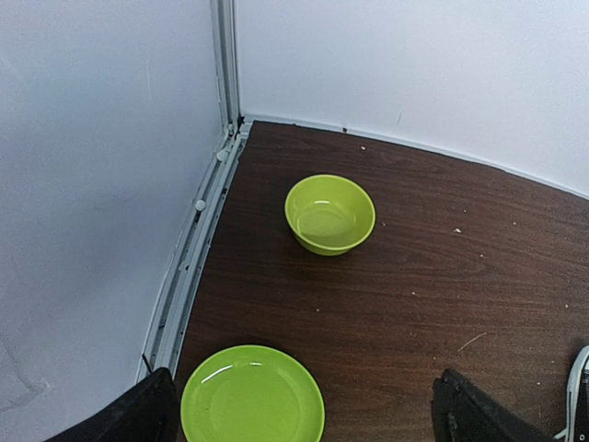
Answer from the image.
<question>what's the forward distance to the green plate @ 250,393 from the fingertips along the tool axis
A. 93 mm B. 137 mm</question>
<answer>B</answer>
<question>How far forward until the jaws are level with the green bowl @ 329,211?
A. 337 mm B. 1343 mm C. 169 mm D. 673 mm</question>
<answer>A</answer>
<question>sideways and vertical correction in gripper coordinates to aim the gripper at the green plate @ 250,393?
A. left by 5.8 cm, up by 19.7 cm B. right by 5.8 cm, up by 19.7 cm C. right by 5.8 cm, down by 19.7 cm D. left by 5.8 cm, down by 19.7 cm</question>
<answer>D</answer>
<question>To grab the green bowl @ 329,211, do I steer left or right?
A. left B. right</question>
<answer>B</answer>
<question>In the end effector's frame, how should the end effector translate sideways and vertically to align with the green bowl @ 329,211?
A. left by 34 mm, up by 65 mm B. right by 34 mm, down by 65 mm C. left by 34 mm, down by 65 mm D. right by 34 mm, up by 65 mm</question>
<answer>B</answer>
